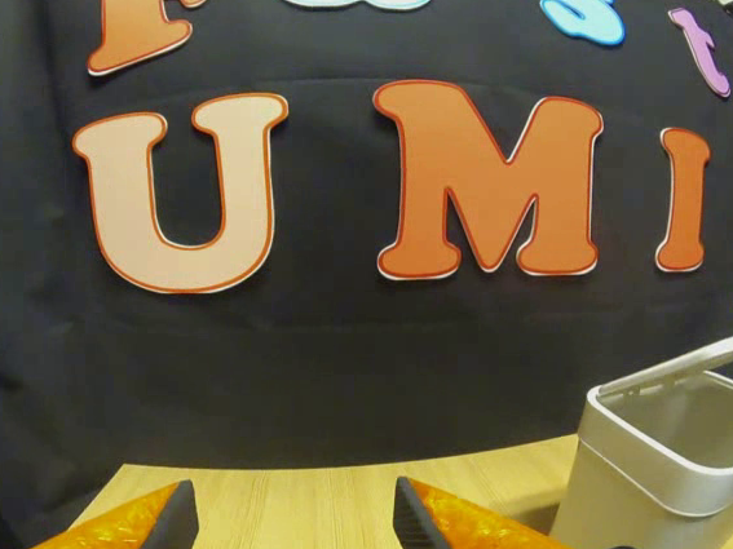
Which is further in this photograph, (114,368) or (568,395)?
(568,395)

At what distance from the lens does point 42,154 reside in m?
0.486

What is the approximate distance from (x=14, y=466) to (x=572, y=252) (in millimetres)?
1010

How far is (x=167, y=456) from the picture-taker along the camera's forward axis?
0.621m

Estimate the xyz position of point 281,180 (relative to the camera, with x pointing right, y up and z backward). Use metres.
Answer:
(-0.114, 0.150, -0.547)

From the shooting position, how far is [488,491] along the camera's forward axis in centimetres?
64.1

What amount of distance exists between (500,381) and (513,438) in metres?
0.173

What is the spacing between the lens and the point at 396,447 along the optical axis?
700 mm

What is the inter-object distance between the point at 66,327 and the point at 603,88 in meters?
1.050

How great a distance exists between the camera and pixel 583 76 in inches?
23.16

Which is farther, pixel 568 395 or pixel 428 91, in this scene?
pixel 568 395

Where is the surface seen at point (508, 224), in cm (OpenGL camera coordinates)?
(22.8, 9.2, -62.3)

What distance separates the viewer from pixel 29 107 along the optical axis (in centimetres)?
45.7

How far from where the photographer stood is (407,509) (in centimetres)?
12.0

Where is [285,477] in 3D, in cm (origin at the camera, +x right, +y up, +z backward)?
(-14.0, -43.4, -67.6)

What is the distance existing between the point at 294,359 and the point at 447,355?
0.830 ft

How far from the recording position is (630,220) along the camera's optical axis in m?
0.657

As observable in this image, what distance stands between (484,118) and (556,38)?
0.921ft

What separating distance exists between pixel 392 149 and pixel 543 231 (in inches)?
11.42

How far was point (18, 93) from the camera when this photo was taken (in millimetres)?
436
